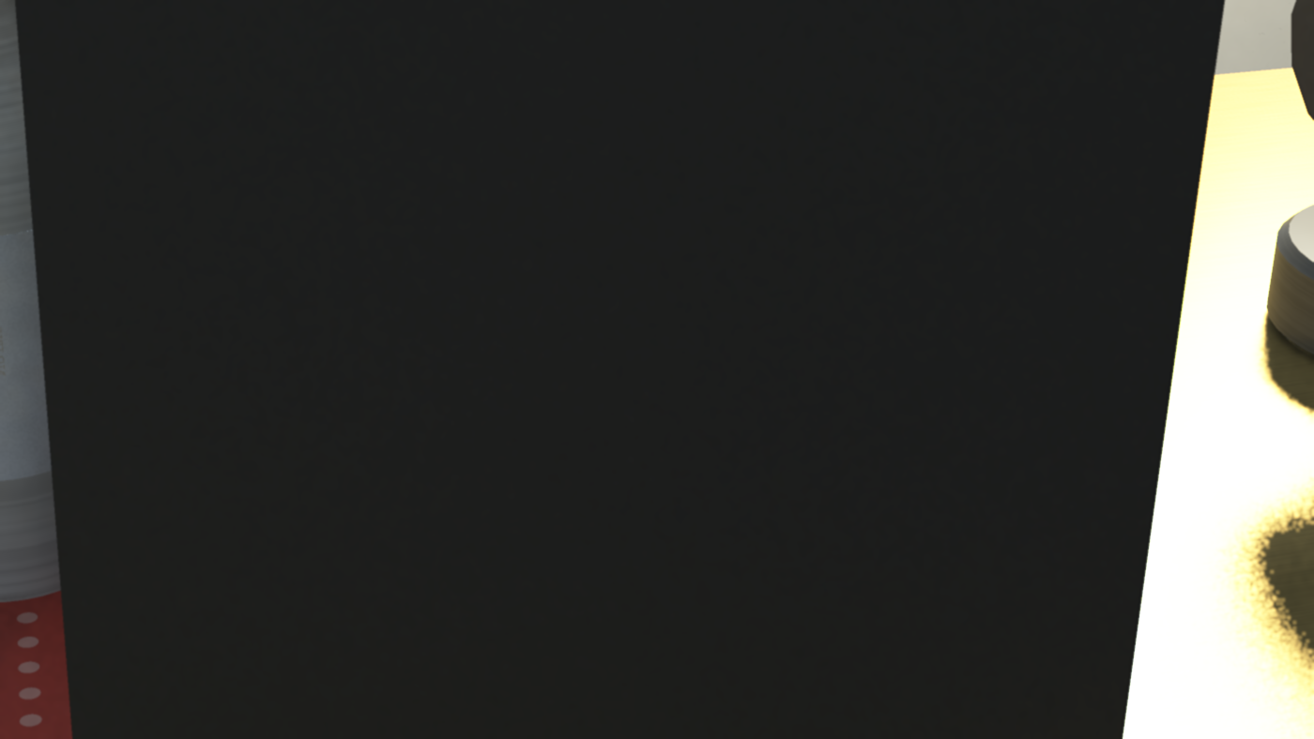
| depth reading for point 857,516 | 0.641 meters |
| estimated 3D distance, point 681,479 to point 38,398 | 0.204 meters |
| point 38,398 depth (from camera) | 0.729 meters |
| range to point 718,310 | 0.615 meters |
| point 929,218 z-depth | 0.606 meters |
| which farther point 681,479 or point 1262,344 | Point 1262,344 |
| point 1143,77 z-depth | 0.593 meters |
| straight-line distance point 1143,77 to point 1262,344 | 0.373 meters |
